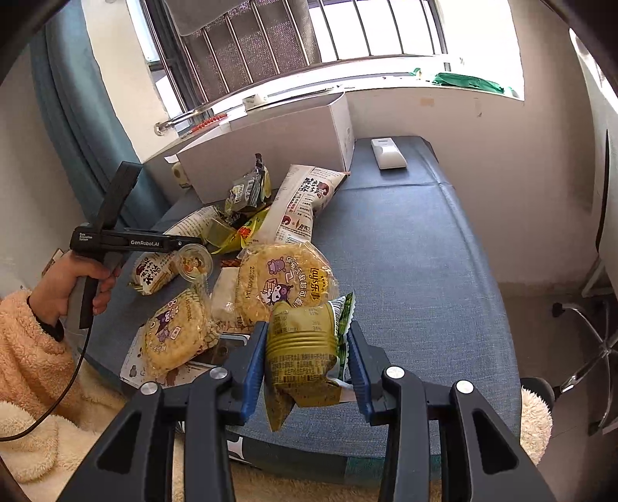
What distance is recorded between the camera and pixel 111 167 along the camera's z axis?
516 mm

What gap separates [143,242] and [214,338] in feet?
0.451

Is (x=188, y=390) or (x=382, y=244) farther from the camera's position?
(x=382, y=244)

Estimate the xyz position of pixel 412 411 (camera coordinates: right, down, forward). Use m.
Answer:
(0.032, 0.043, 0.056)

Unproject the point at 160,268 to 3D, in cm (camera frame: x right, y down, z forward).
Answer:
(-17.4, 0.2, 25.0)

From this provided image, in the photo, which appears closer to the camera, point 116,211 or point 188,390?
point 188,390

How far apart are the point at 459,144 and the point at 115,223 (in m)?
0.660

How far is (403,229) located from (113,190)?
320 mm

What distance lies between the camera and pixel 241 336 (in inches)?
7.16

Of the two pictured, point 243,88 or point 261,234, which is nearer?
point 261,234

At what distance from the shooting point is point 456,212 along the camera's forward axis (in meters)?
0.229

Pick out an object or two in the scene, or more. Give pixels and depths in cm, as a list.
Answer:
- green snack packet (305, 348): 9.1 cm

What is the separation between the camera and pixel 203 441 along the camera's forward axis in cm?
4.6

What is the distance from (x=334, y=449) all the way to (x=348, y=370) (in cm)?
6.9

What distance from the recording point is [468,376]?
0.392ft

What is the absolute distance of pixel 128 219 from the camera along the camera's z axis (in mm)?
659

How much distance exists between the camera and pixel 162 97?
2.376 feet

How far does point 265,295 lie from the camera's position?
18.9 cm
